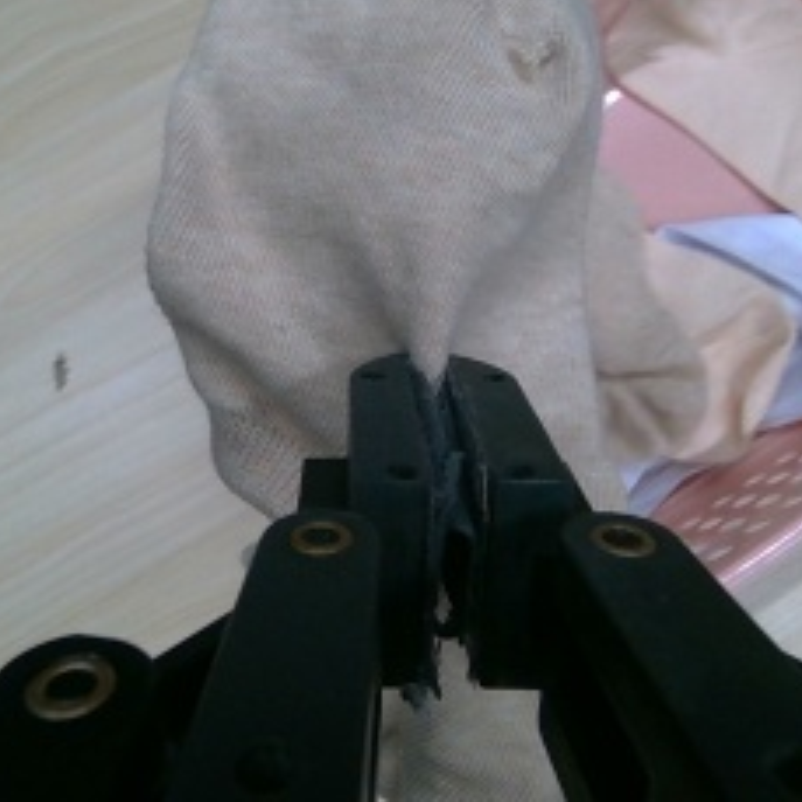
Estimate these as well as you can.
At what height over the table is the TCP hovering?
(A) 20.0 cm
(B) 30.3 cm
(A)

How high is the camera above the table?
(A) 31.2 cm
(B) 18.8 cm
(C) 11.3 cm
(A)

